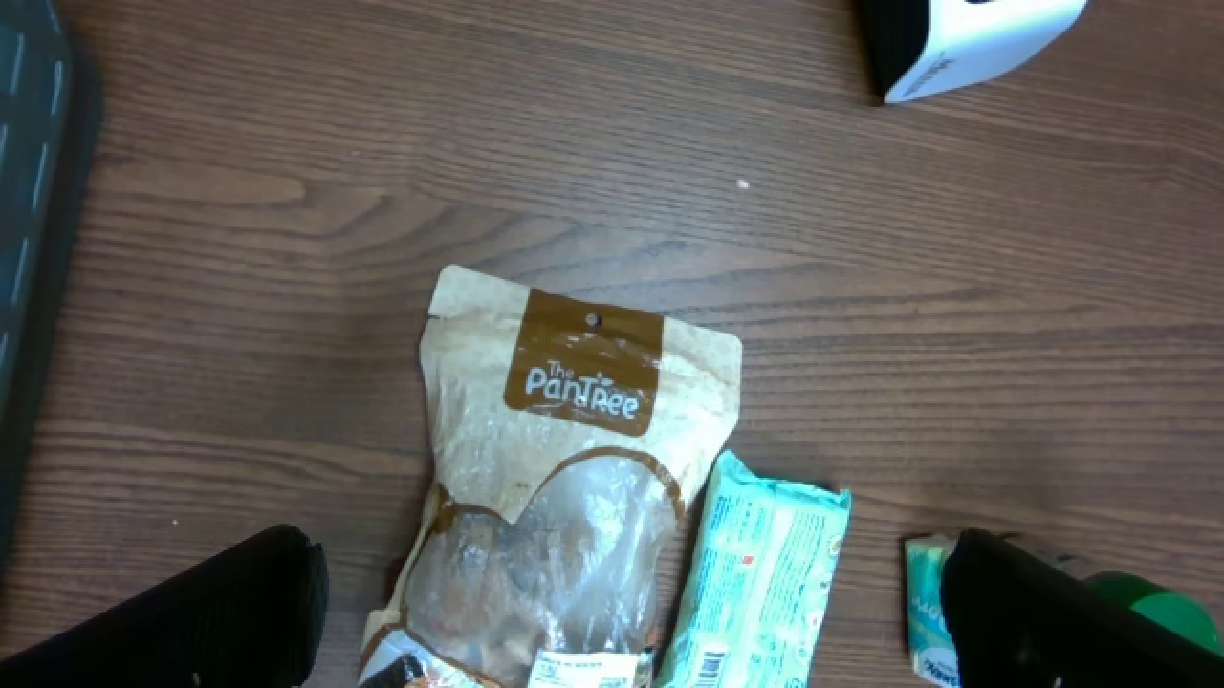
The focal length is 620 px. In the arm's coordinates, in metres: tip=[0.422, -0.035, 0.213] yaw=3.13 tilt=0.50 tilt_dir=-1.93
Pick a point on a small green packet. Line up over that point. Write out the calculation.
Small green packet: pixel (928, 551)
Spot straight below the gripper: (535, 424)
Error right in the picture ≈ 0.212 m
Error up in the picture ≈ -0.072 m
Picture right, in the arm's axes = (cos(yaw), sin(yaw)) = (cos(3.13), sin(3.13)) = (-1.000, 0.012)
Picture up, in the arm's axes = (-sin(yaw), cos(yaw)) = (-0.012, -1.000)
Move = error right · picture right + error up · picture up = 0.212 · (-1.000, 0.012) + (-0.072) · (-0.012, -1.000) = (-0.211, 0.075) m
Goal = tip + move = (0.422, -0.035) + (-0.211, 0.075) = (0.211, 0.040) m
Distance to move = √((-0.211)² + 0.075²) = 0.224 m
Lined up before moving (within 0.02 m)? 0.224 ≥ 0.02, so no
